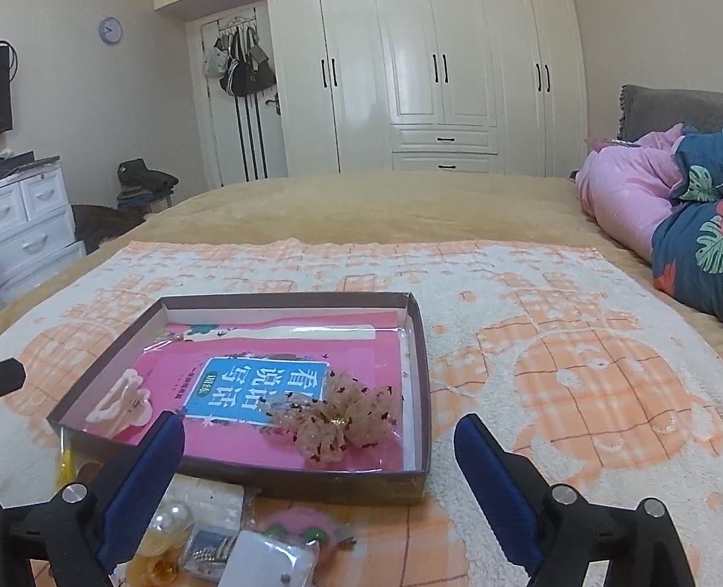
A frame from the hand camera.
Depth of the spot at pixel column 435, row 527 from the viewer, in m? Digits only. 0.182
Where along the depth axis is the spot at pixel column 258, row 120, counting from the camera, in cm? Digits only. 295.8
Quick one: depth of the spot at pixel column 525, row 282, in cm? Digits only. 48.5
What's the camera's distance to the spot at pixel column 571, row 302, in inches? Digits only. 16.6
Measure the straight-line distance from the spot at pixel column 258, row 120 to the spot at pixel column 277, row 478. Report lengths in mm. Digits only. 3354
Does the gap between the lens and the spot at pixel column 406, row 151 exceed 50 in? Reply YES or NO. YES
